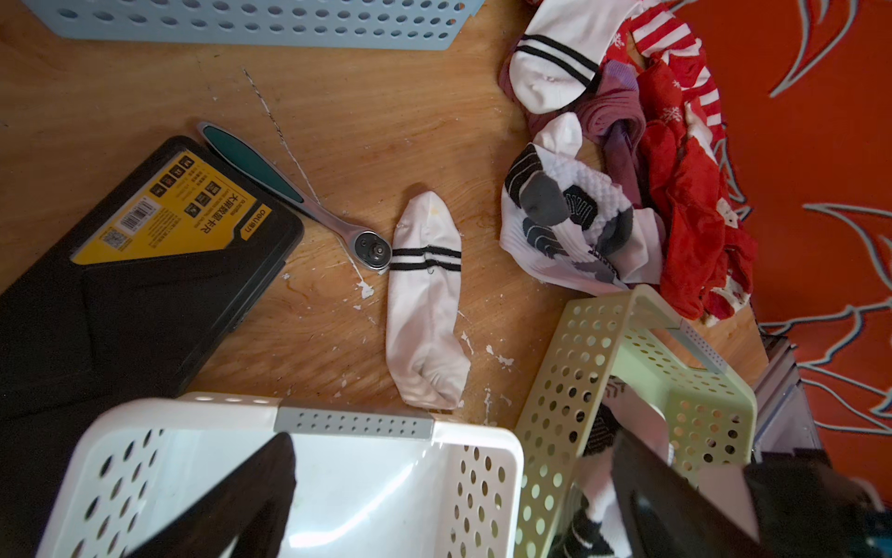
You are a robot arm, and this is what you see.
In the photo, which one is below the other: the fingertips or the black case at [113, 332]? In the photo, the fingertips are below the black case at [113, 332].
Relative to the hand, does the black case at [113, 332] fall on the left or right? The answer is left.
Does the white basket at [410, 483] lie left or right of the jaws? That's left.
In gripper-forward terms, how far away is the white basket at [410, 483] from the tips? 8.5 cm or so.
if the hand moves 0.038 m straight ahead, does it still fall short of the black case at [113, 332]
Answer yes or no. yes
